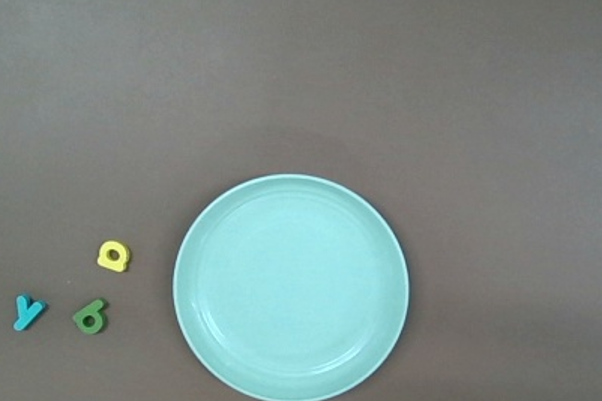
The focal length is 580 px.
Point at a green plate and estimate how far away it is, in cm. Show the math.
Position in the image: (290, 289)
Endpoints: (173, 289), (409, 289)
Size in pixels = 409 − 173 = 236 px
True size ≈ 19.8 cm
Distance = focal length × true size ÷ size in pixels = 580 × 19.8 ÷ 236 = 48.7 cm
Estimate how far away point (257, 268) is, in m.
0.51
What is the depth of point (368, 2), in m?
0.46
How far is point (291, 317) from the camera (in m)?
0.52
